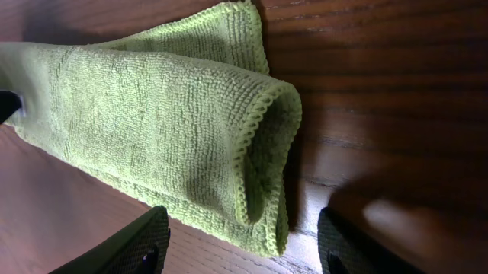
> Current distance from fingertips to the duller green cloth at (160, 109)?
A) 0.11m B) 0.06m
B
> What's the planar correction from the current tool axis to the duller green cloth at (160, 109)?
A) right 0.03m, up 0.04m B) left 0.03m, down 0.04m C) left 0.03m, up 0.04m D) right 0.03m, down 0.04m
C
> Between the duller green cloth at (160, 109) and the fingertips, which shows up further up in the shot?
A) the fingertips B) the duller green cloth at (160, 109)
B
